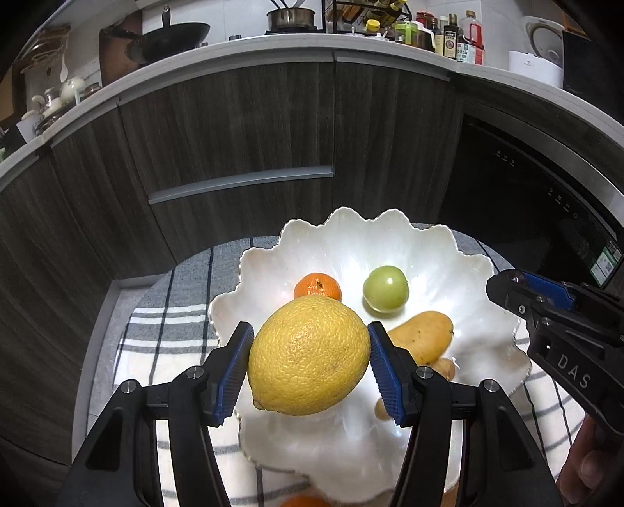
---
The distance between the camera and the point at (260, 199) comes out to seventy centimetres.
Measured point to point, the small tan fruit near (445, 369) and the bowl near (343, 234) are eighteen centimetres apart.
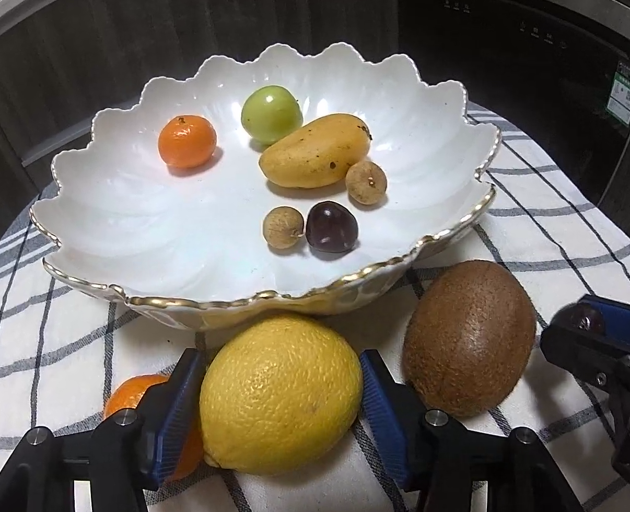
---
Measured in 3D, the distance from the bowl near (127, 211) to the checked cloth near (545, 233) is thirty centimetres.
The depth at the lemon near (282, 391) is nine centimetres.
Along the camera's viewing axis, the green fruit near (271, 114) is twenty-two centimetres out.
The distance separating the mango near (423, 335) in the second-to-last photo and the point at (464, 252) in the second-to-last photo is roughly twenty-one centimetres.
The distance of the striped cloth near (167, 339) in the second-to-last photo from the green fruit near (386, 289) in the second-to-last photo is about twenty-four centimetres.
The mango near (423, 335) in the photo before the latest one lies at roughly nineteen centimetres from the camera.
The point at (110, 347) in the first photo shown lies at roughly sixty-eight centimetres from the camera.
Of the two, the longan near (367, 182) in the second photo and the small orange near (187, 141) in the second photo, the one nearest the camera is the longan.
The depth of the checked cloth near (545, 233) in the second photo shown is nineteen centimetres.
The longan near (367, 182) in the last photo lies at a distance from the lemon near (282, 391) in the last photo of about thirteen centimetres.
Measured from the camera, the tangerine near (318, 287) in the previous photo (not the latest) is twenty-three centimetres away.
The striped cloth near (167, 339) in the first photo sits twenty-three centimetres from the camera.
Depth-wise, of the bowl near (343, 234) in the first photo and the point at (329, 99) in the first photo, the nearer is the bowl near (343, 234) in the first photo.
